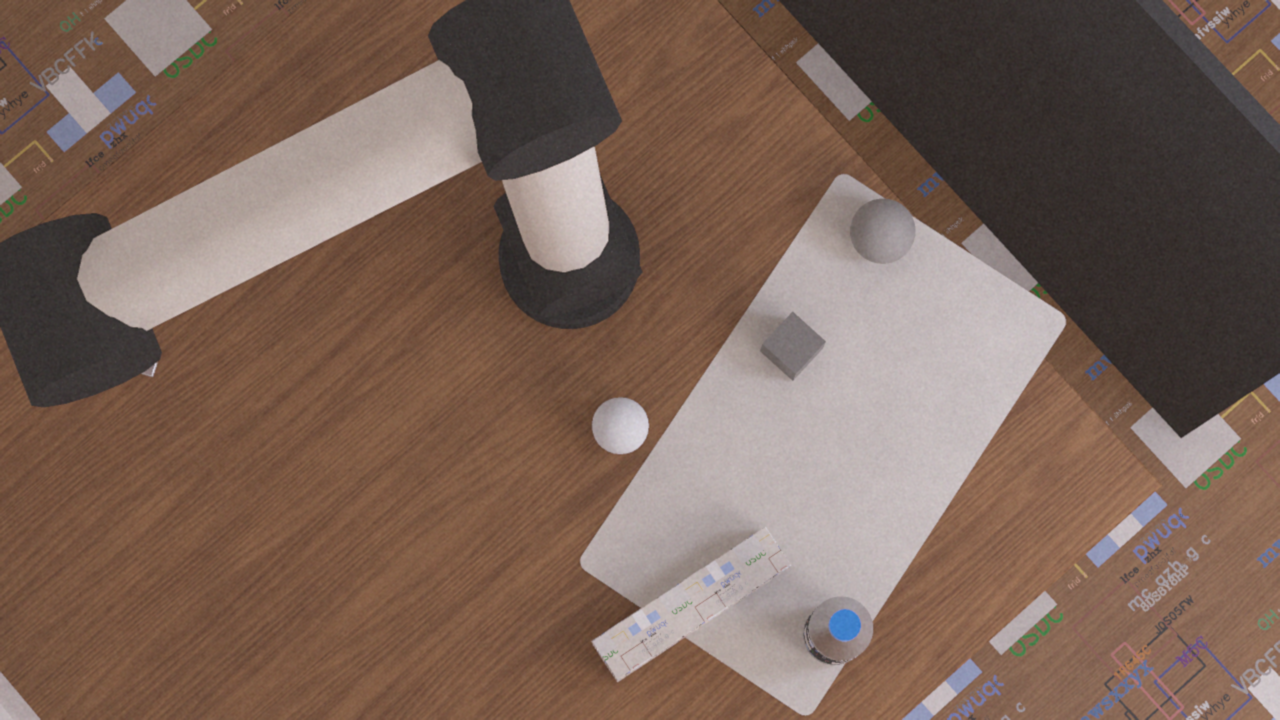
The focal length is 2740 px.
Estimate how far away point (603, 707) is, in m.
2.749
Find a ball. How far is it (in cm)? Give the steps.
Position in the image: (620, 425)
Opposite edges: (592, 426), (647, 426)
Size in pixels = 647 − 592 = 55 px
True size ≈ 5.5 cm
Distance = focal length × true size / size in pixels = 2740 × 5.5 / 55 = 274.0 cm
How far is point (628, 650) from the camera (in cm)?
271.9
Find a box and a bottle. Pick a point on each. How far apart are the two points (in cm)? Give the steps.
Box: pixel (691, 604), depth ≈ 272.7 cm
Bottle: pixel (837, 630), depth ≈ 261.4 cm
Gap in the image plane ≈ 13.8 cm
Depth gap = 272.7 − 261.4 = 11.3 cm
Distance = √(gap in the image plane² + depth gap²) = √(13.8² + 11.3²) = 17.8 cm
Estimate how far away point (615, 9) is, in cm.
286.6
